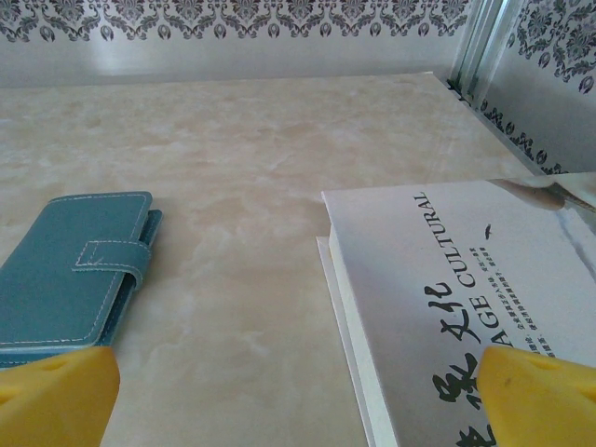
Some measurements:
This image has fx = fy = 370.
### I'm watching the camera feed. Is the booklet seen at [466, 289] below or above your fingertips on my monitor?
above

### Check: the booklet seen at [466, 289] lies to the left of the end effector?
no

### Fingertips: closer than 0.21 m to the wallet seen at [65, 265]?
yes

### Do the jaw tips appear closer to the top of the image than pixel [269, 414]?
yes

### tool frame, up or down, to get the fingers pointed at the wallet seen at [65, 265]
down

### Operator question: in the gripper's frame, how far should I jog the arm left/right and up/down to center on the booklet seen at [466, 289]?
7.7 cm to the right, 2.6 cm down

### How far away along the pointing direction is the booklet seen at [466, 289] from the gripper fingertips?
approximately 7.0 cm

